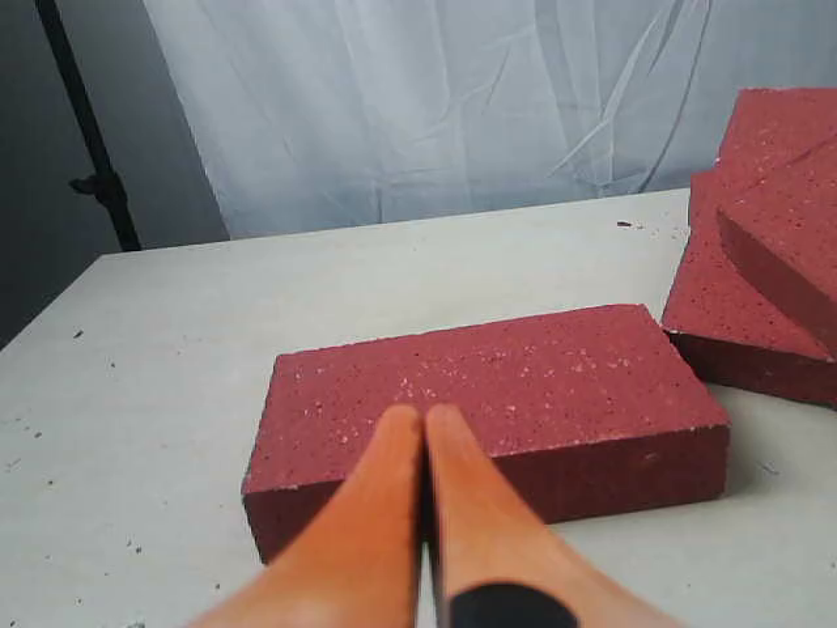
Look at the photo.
From fingertips to the lone brick at 498,394, what's the distance? -> 236 millimetres
